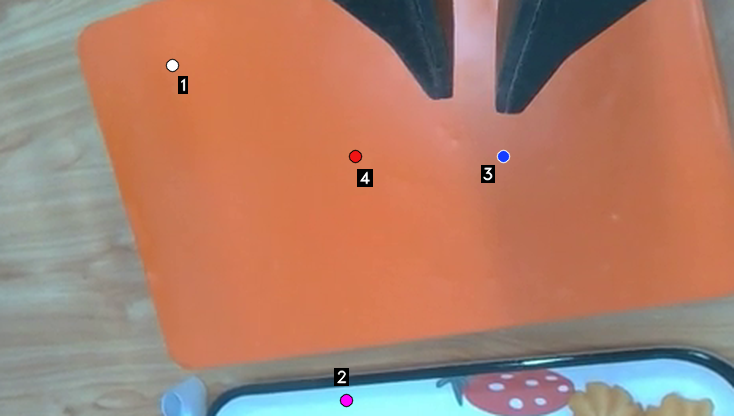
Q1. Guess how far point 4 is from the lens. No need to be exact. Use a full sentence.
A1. The distance between the camera and point 4 comes out to 336 mm.

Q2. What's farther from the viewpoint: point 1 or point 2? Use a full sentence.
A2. Of point 1 and point 2, the one sitting further away is point 2.

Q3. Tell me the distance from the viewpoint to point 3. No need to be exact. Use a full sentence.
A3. Point 3 lies at roughly 306 mm from the camera.

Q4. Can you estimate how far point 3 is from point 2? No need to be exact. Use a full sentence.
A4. A string stretched from point 2 to point 3 would measure 219 mm.

